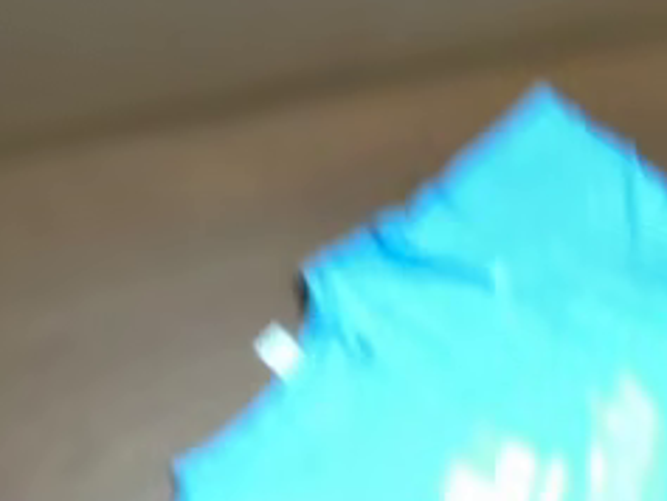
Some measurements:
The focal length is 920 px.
Which one is deeper in the image, pixel (257,46) or pixel (294,496)?
pixel (257,46)
How far away does pixel (412,454) sit from the point where this was shot? (Unit: centimetres) Digits only.
61.8
What's the depth to pixel (567,415)? (Unit: centimetres) Digits only.
65.8
Please estimate how far pixel (294,496) lies from pixel (567,415). (Unit: centimetres) Digits only.
21.1
Range to pixel (201,280)? (Unit: centimetres) Digits only.
66.2
What's the z-distance of pixel (578,291) from the camera? (Unit: centimetres) Digits only.
72.1
